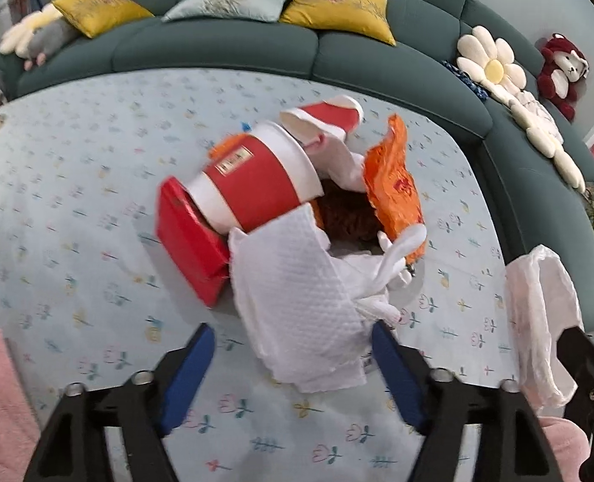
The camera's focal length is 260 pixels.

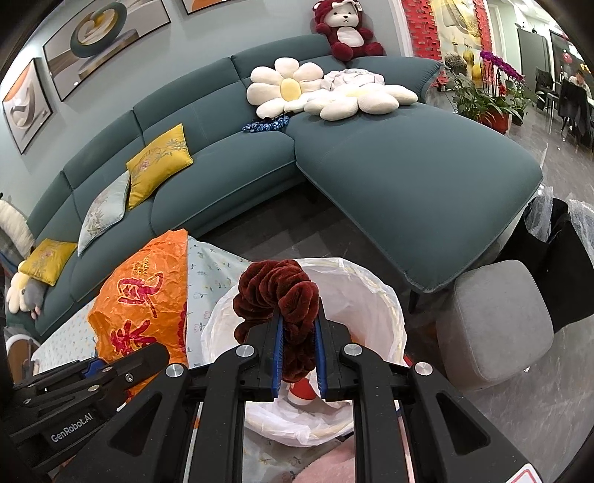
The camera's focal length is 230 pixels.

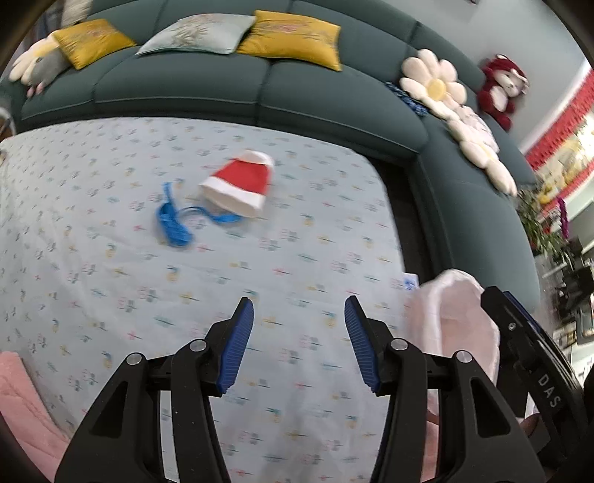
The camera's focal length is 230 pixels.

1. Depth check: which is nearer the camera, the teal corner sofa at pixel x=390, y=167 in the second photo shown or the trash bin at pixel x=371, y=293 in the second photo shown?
The trash bin
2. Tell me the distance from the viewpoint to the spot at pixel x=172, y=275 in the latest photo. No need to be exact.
0.23 m
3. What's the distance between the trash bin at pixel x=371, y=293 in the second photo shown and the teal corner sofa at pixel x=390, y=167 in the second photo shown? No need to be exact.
0.39 m
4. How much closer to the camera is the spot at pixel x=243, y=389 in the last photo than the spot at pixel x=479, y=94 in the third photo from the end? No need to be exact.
0.58 m
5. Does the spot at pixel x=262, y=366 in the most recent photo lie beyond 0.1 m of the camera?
Yes
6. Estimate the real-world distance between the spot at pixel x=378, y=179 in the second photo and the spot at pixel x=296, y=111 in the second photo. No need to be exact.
0.82 m
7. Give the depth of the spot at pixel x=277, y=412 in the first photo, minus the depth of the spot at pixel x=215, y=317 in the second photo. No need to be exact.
-0.15 m
